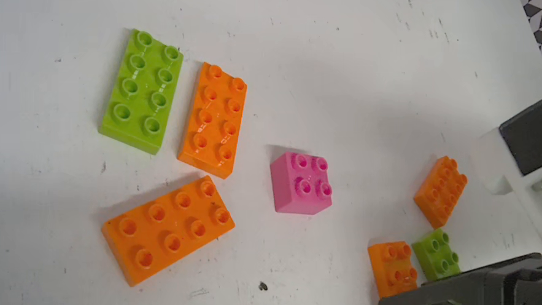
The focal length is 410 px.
If this photo were rotated a full 360 degrees, would the orange brick located at (152, 235) end up to the left or right of the pink brick located at (299, 171)?
(A) left
(B) right
=> (A)
To get the orange brick located at (152, 235) out of the picture by the longest sideways route, do I slide it left or right?
(A) right
(B) left
=> (A)
On a centred gripper, which side is a bumper pad against the lime green brick located at (140, 99) least needed, right or left?
(A) right
(B) left
=> (A)
If the pink brick located at (299, 171) were knocked directly away from the lime green brick located at (140, 99), would it slide toward the left or right edge of the picture?
(A) right
(B) left
=> (A)
